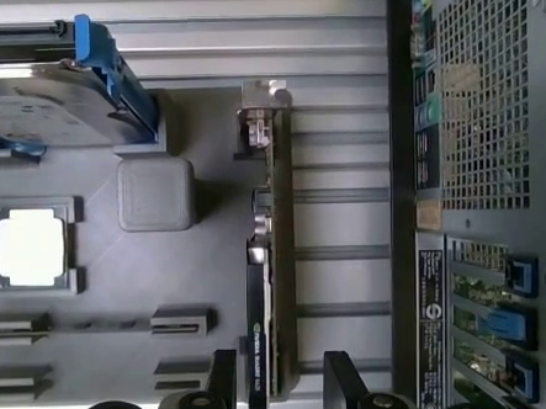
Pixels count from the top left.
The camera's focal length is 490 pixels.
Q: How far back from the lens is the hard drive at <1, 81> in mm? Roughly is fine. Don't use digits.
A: one hundred eighty-one millimetres
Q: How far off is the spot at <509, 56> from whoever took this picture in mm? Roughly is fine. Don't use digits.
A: two hundred eight millimetres
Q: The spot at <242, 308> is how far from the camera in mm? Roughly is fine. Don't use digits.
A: three hundred twenty-six millimetres
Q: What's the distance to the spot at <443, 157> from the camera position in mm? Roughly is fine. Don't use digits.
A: two hundred seventy-nine millimetres
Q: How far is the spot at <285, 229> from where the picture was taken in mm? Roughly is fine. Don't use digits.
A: three hundred twenty-three millimetres
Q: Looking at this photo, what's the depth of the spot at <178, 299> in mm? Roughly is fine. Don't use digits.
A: three hundred twenty-three millimetres
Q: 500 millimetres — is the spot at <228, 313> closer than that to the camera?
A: yes
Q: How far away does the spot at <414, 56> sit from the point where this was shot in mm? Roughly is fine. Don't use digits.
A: three hundred ten millimetres
